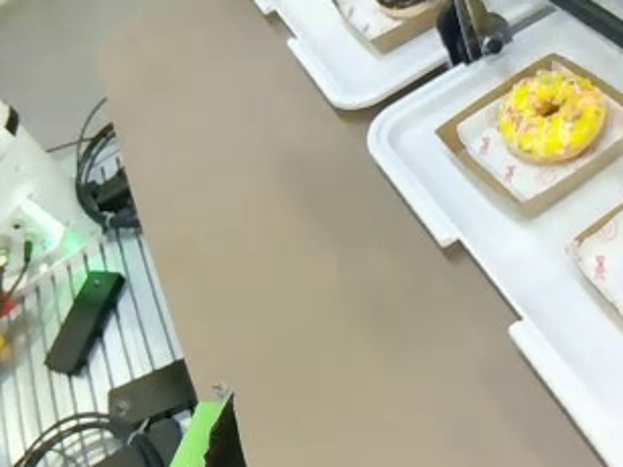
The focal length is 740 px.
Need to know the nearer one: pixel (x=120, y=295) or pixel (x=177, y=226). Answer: Pixel (x=177, y=226).
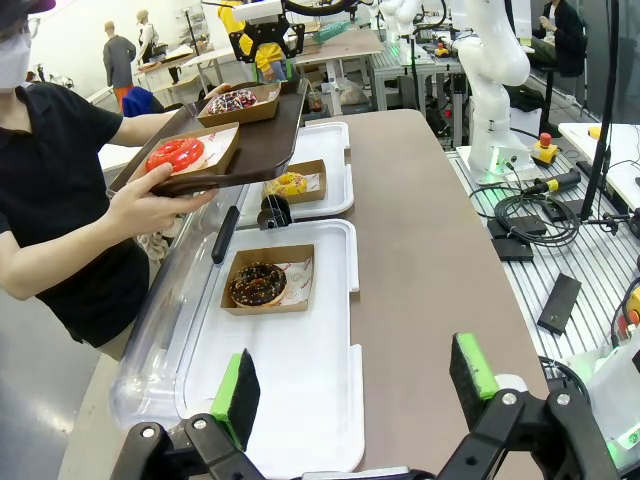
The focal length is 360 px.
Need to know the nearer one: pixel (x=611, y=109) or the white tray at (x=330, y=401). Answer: The white tray at (x=330, y=401).
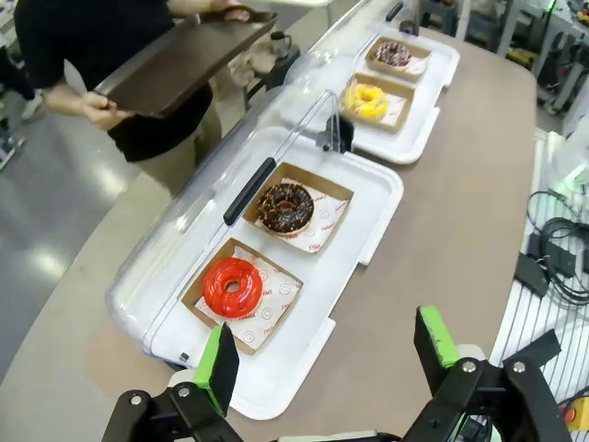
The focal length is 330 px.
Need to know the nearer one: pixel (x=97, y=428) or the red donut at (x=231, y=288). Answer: The red donut at (x=231, y=288).
